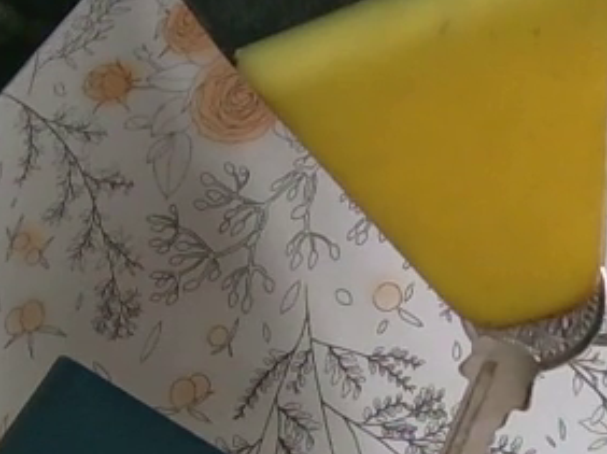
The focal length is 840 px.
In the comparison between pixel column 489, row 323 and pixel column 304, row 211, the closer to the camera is pixel column 489, row 323.
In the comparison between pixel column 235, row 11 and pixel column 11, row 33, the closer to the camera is pixel column 235, row 11.
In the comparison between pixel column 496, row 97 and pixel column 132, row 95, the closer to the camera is pixel column 496, row 97.
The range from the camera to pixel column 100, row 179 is 12in.
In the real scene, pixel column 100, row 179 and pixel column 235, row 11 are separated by 10in, point to point.
